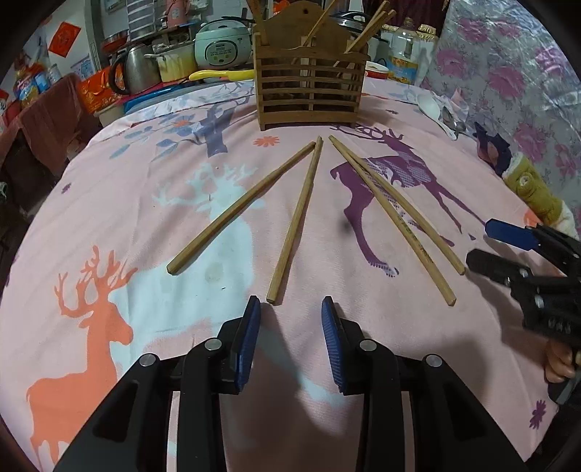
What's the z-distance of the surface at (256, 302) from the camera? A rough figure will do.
12 cm
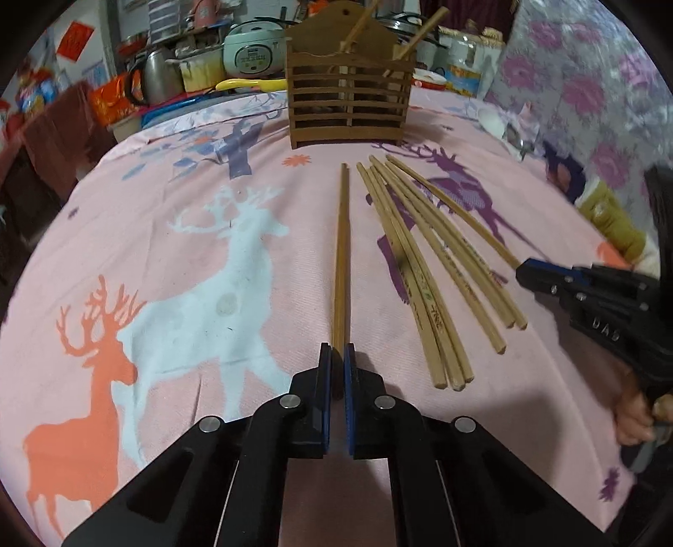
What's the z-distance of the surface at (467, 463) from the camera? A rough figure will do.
5 cm
